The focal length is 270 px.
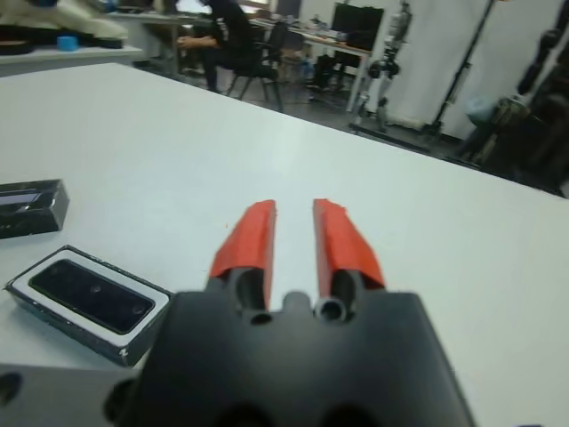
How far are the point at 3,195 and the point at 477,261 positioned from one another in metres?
0.483

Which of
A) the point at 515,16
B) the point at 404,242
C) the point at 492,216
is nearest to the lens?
the point at 404,242

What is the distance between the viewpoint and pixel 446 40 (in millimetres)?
2328

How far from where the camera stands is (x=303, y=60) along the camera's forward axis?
10.574 ft

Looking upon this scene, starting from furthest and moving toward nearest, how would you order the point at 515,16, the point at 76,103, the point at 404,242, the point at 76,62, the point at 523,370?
the point at 515,16 → the point at 76,62 → the point at 76,103 → the point at 404,242 → the point at 523,370

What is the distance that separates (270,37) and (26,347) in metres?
2.980

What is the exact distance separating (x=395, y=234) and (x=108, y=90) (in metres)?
0.660

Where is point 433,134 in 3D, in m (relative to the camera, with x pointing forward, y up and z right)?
(2.592, 0.936, 1.373)

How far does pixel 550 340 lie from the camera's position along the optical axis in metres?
0.230

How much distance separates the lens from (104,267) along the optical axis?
19.6cm

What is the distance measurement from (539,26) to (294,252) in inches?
121.69

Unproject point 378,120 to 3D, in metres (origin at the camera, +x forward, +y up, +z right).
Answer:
(2.693, 1.116, 0.865)

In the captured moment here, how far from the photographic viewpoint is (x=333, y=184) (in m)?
0.395

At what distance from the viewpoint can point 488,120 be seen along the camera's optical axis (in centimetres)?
212.7

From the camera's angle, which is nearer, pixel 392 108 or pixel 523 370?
pixel 523 370

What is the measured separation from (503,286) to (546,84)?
1.595 m

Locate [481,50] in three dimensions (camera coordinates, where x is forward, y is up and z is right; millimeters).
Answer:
(2250, 1557, 1628)

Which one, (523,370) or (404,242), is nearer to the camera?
(523,370)

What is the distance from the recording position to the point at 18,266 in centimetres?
20.6

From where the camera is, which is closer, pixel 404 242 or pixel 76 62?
pixel 404 242

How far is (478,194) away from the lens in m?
0.450

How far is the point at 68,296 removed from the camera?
174 mm

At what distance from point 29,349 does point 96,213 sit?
144mm
